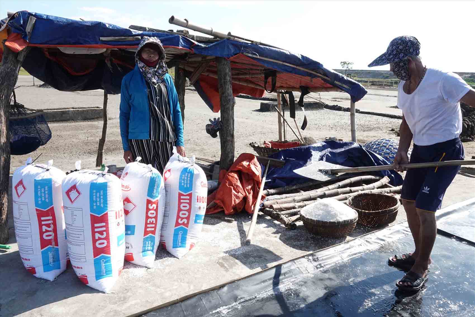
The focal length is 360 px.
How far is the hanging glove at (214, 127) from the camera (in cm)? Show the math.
Edge pixels: (214, 117), (214, 138)
Physical size ≈ 26.5 cm
Size in pixels = 138 − 117 = 21 px
Depth = focal length × physical size ÷ size in pixels = 360 × 26.5 ÷ 21 = 454.3 cm
